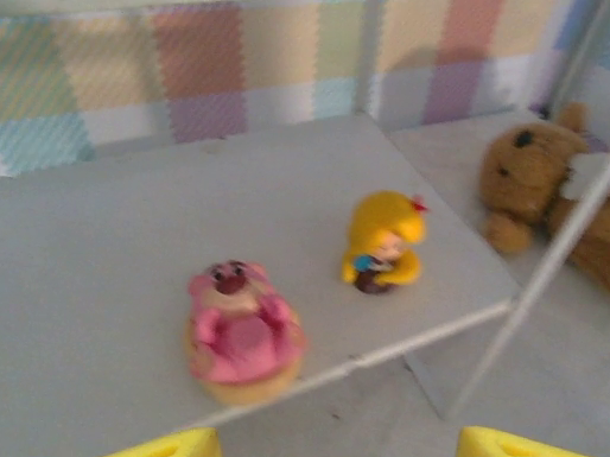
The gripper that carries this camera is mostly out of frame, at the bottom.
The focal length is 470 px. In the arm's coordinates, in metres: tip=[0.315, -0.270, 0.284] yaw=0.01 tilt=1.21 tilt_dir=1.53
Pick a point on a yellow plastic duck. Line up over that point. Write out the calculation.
Yellow plastic duck: pixel (380, 242)
Going straight down, the gripper lands: below the picture
Error right in the picture ≈ 0.027 m
Error up in the picture ≈ 0.123 m
Picture right, in the arm's axes = (cos(yaw), sin(yaw)) = (cos(0.01), sin(0.01)) = (1.000, 0.010)
Picture up, in the arm's axes = (-sin(yaw), cos(yaw)) = (-0.010, 1.000)
Move = error right × picture right + error up × picture up = 0.027 × (1.000, 0.010) + 0.123 × (-0.010, 1.000) = (0.026, 0.123) m
Target = tip + move = (0.315, -0.270) + (0.026, 0.123) = (0.341, -0.147) m
Distance to move = √(0.026² + 0.123²) = 0.126 m
Lined up already (within 0.02 m)? 0.126 ≥ 0.02, so no
